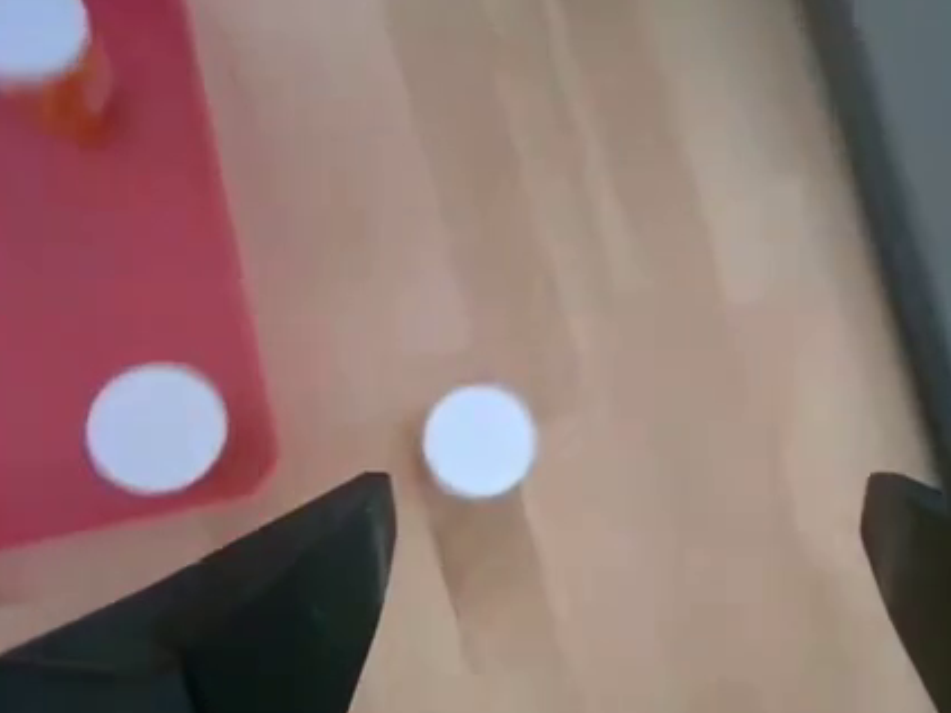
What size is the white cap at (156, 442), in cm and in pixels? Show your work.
Physical size ≈ 4.7 cm
Edges: (156, 363), (156, 493)
Size in pixels = 493 − 363 = 130 px
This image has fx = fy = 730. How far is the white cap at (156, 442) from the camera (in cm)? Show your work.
Depth = focal length × physical size / size in pixels = 730 × 4.7 / 130 = 26.4 cm
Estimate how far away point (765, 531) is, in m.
0.396
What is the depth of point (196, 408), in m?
0.262
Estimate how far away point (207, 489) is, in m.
0.323
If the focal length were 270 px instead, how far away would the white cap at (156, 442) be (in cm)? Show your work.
Depth = focal length × physical size / size in pixels = 270 × 4.7 / 130 = 9.8 cm
